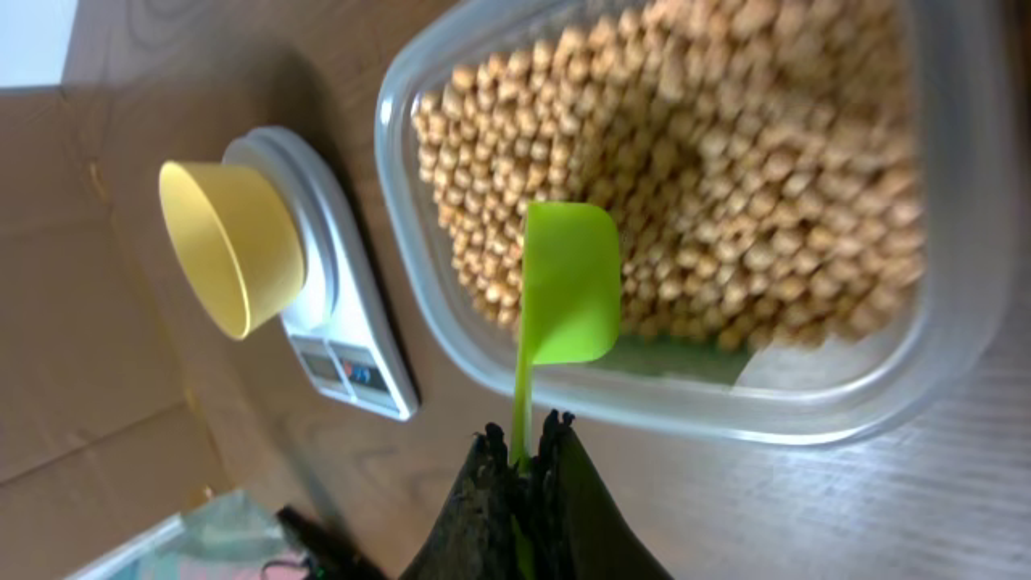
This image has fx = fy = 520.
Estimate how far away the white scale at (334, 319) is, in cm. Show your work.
Physical size ≈ 21.8 cm
Edge pixels: (265, 127), (369, 410)
Apparent size = √((369 - 265)² + (410 - 127)²) = 302 px
Depth = focal length × physical size / apparent size = 520 × 21.8 / 302 = 37.5 cm
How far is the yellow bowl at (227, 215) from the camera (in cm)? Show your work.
Physical size ≈ 10.0 cm
Edge pixels: (197, 163), (273, 314)
Apparent size = √((273 - 197)² + (314 - 163)²) = 169 px
Depth = focal length × physical size / apparent size = 520 × 10.0 / 169 = 30.8 cm
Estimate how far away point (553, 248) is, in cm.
12.4
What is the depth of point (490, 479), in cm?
7.9
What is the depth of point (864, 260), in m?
0.12
